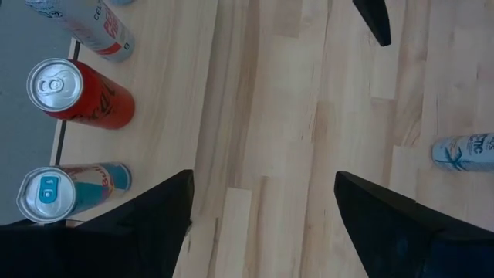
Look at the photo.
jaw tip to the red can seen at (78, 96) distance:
23.6 centimeters
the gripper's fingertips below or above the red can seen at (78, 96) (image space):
below
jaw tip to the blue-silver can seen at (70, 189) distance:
21.7 centimeters
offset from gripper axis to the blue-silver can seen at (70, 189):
17.8 centimeters to the left, then 6.6 centimeters down
